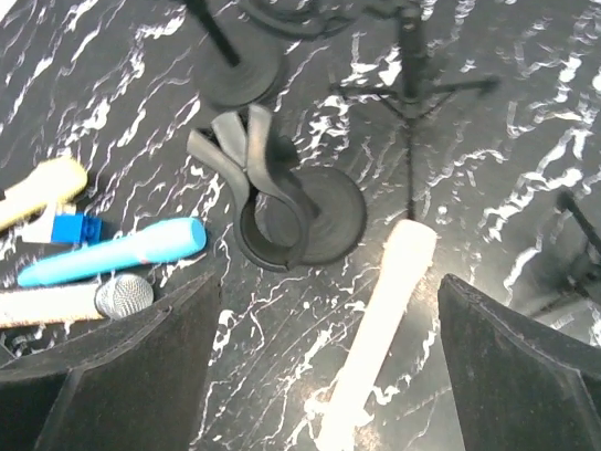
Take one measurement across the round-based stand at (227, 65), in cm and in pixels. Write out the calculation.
Physical span: about 10.9 cm
Edge pixels: (194, 65), (282, 65)
Apparent span = 282 - 194 = 88 px
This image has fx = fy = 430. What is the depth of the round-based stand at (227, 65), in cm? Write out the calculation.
Depth = focal length * physical span / apparent span = 430 * 10.9 / 88 = 53.3 cm
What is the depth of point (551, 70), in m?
0.457
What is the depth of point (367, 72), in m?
0.495
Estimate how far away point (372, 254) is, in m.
0.456
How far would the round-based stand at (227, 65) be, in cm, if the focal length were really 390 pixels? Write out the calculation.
Depth = focal length * physical span / apparent span = 390 * 10.9 / 88 = 48.3 cm
